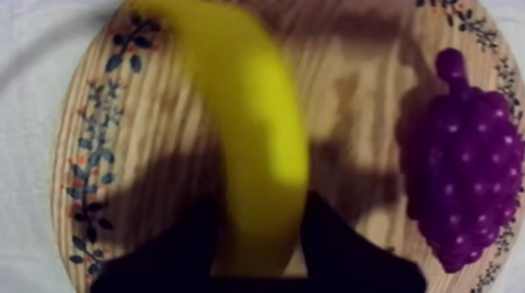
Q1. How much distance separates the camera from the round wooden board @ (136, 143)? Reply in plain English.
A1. Seen from the camera, the round wooden board @ (136, 143) lies at a depth of 4.7 in.

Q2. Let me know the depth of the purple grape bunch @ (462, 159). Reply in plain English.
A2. The camera is separated from the purple grape bunch @ (462, 159) by 4.3 in.

